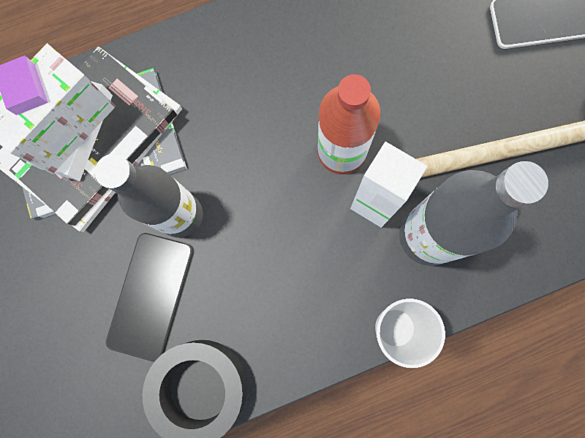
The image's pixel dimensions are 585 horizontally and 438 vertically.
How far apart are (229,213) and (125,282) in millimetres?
156

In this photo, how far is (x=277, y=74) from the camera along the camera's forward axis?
0.699m

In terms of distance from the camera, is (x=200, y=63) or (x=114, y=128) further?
(x=200, y=63)

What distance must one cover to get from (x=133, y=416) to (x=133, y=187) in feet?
1.060

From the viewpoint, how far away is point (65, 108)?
0.540 m

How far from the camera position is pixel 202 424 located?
23.77 inches

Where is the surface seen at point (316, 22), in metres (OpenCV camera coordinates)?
(0.033, -0.268, 0.709)

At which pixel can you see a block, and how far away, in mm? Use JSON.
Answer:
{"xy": [20, 85], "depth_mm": 509}

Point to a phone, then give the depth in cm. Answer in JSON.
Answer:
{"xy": [149, 297], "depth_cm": 65.1}

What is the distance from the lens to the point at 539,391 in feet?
4.604

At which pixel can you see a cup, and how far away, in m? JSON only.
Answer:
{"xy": [410, 333], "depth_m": 0.636}

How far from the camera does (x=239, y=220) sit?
0.670 m

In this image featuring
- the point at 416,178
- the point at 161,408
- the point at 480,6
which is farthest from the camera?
the point at 480,6

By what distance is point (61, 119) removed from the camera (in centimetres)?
54.7

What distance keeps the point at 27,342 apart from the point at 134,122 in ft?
1.015

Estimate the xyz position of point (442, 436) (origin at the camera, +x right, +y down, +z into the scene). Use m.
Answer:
(0.401, 0.585, 1.395)

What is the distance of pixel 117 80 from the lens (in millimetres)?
656

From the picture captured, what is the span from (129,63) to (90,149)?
0.484 ft

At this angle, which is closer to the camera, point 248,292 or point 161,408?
point 161,408

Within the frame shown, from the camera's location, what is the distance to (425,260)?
0.615 meters

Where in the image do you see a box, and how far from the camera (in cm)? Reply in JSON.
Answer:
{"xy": [55, 118], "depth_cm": 53.9}
